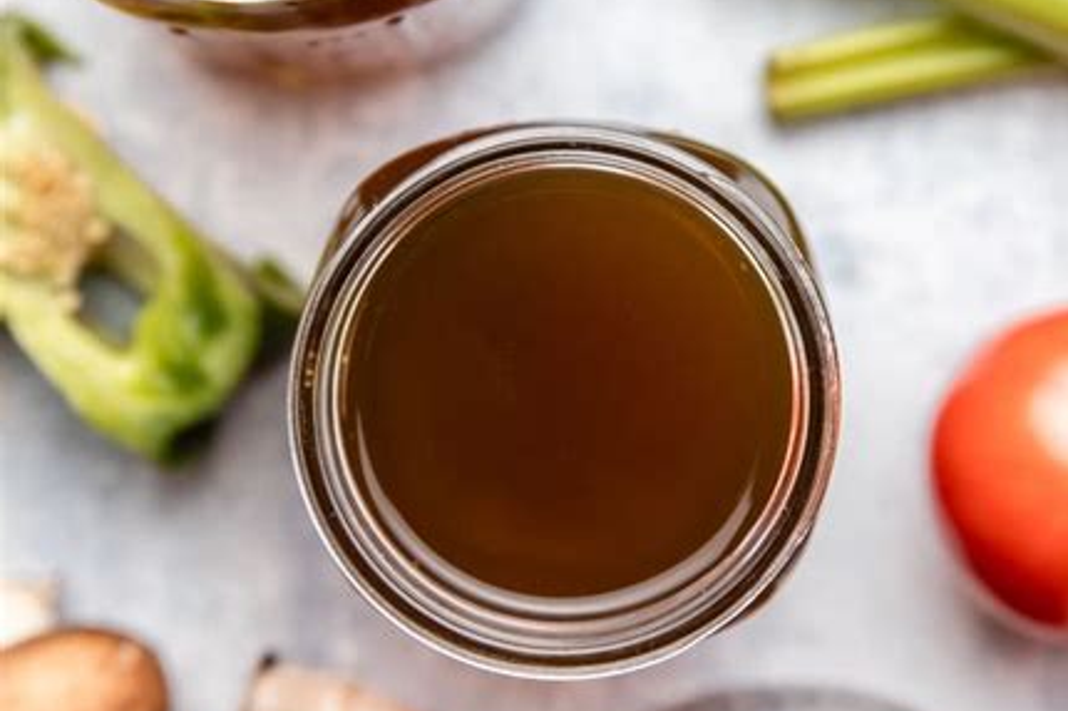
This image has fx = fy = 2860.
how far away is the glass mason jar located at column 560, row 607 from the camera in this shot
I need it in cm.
46.1 cm

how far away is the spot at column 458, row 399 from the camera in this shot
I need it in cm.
45.9 cm

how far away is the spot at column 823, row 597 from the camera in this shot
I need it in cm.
52.2 cm

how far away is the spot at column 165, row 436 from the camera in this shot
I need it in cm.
51.1 cm

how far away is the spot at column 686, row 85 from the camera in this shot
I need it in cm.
52.4 cm

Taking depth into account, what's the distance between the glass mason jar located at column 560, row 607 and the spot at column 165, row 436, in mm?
91 mm

